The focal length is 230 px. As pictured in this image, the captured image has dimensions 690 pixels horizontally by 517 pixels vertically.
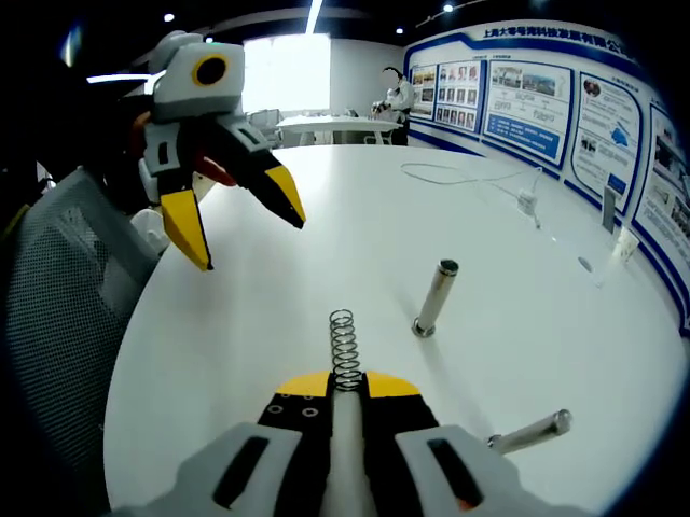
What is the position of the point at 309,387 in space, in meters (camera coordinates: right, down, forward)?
(-0.018, 0.055, 0.092)

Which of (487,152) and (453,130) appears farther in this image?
(453,130)

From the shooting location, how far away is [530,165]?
60.27 inches

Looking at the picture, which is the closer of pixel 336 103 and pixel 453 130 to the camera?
pixel 453 130

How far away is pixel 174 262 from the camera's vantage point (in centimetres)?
19.7

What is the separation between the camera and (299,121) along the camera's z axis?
6.694 ft

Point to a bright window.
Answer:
(283, 70)

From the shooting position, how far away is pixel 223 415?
0.094 meters

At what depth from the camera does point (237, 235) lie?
0.771ft

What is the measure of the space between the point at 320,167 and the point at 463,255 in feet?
1.140

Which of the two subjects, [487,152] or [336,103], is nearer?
[487,152]

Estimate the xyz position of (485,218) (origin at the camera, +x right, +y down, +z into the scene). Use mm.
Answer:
(206, -72, 293)

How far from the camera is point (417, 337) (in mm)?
143

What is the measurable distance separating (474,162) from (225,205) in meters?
0.775

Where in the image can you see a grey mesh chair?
[54,312]

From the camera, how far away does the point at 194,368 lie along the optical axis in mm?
113

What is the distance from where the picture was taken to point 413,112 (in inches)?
133.29

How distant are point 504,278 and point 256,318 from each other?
0.743 feet

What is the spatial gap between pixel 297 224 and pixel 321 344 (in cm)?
8.0
